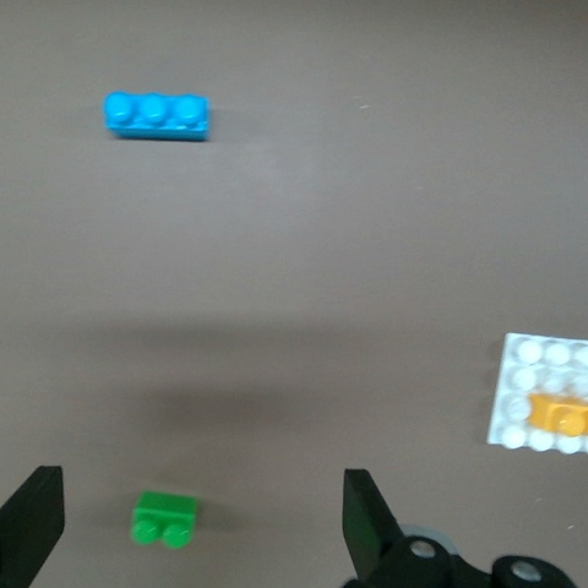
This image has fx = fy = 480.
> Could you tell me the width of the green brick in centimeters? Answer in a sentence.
From the image, the width of the green brick is estimated at 6.6 cm.
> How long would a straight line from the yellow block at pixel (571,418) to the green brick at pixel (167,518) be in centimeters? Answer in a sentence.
Going straight from the yellow block to the green brick covers 43.5 cm.
